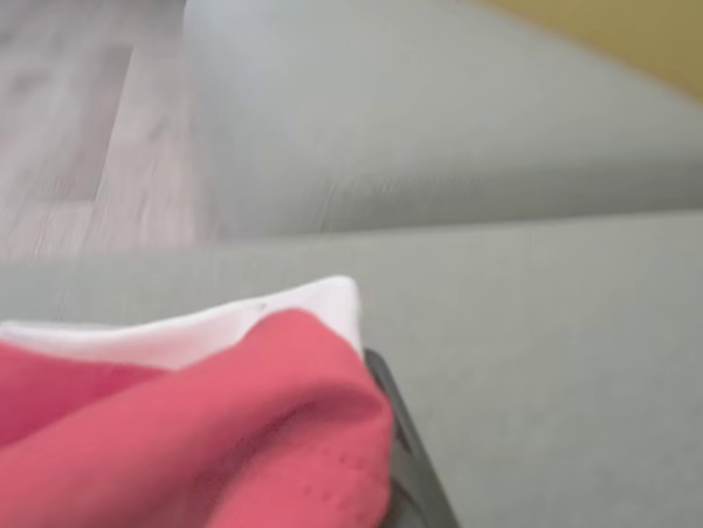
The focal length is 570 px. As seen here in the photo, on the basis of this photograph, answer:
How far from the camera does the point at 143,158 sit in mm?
1254

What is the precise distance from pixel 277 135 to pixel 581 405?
1.415 ft

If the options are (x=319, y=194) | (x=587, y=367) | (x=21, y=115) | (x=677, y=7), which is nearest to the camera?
(x=587, y=367)

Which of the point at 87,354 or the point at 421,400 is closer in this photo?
the point at 87,354

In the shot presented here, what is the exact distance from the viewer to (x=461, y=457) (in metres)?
0.188

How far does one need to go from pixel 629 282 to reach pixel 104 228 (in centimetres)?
91.4

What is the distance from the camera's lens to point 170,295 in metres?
0.266

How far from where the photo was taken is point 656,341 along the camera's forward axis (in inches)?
9.86

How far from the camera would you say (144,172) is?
119.7 cm

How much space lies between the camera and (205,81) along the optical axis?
0.941 meters

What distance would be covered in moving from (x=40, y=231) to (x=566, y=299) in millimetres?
961

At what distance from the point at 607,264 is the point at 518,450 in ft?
0.524

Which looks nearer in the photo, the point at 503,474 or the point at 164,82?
the point at 503,474

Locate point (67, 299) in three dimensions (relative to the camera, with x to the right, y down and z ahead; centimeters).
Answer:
(-13.2, 1.6, 26.1)

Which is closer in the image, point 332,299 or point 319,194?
point 332,299

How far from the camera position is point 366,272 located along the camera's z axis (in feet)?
0.954

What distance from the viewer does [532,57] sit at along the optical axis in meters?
0.756

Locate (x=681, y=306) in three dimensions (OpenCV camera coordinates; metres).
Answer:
(0.159, 0.021, 0.278)

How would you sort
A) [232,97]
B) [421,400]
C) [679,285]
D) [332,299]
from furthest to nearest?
[232,97]
[679,285]
[421,400]
[332,299]

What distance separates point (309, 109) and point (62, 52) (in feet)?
5.461

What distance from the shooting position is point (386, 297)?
27.1 cm

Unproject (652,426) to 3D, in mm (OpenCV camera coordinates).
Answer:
(110, 59, 205)

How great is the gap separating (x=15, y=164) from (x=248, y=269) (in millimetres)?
1124
